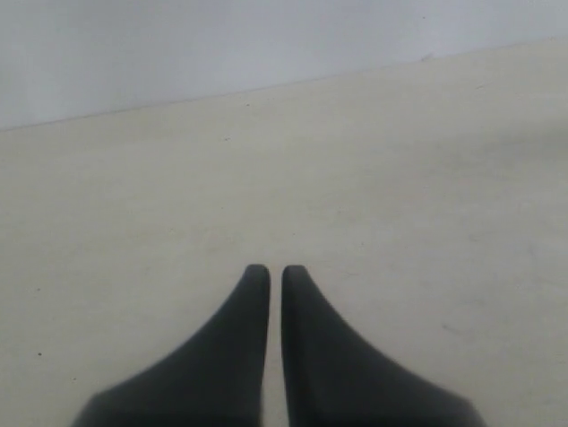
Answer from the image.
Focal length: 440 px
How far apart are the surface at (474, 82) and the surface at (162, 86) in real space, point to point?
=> Approximately 43.9cm.
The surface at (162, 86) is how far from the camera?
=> Approximately 64.4cm.
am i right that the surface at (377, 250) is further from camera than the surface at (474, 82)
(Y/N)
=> N.
